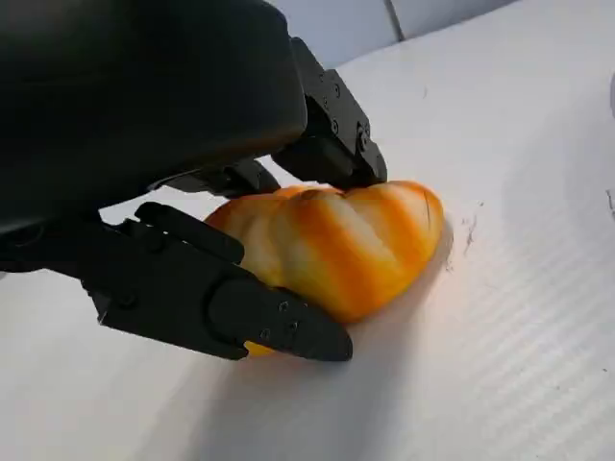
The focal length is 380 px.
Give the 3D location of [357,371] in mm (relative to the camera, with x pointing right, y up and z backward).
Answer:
(16, -48, -130)

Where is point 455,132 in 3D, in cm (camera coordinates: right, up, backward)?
(8.3, 5.8, -21.9)

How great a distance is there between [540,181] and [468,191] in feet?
0.096

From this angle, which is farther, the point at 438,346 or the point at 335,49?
the point at 335,49

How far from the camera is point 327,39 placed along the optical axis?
45.6cm

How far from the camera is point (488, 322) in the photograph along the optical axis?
12.0 cm

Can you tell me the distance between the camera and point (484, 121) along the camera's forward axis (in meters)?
0.213

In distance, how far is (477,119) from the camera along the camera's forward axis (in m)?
0.218

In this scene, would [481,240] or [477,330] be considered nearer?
[477,330]

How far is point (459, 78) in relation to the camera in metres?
0.275

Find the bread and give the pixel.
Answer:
(336, 240)

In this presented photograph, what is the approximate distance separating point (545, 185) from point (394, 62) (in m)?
0.278

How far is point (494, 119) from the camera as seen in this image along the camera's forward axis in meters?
0.209

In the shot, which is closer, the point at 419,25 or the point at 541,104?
the point at 541,104

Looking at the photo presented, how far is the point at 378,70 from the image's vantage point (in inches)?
15.26

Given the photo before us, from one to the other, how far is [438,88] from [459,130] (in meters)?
0.077

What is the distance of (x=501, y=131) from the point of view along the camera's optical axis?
0.649ft
